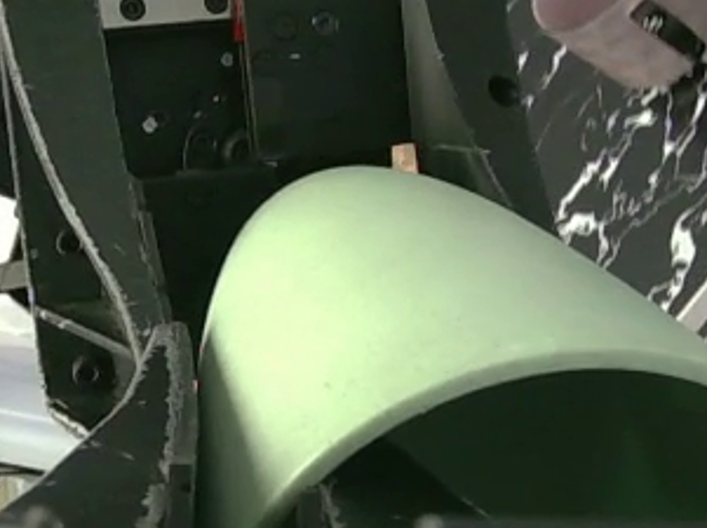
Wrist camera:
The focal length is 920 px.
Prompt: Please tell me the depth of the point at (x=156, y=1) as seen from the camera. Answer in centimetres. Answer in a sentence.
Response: The camera is separated from the point at (x=156, y=1) by 20.3 centimetres.

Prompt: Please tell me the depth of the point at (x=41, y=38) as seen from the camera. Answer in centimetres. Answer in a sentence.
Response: The camera is separated from the point at (x=41, y=38) by 17.8 centimetres.

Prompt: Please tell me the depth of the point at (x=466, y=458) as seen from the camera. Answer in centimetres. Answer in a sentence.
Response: The camera is separated from the point at (x=466, y=458) by 15.6 centimetres.

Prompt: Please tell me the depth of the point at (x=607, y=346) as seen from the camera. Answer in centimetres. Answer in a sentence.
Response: The camera is separated from the point at (x=607, y=346) by 8.7 centimetres.

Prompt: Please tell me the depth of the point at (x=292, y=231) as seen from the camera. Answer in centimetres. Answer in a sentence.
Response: The camera is separated from the point at (x=292, y=231) by 13.5 centimetres.

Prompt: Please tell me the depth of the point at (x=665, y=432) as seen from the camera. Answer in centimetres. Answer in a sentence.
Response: The camera is separated from the point at (x=665, y=432) by 13.5 centimetres.

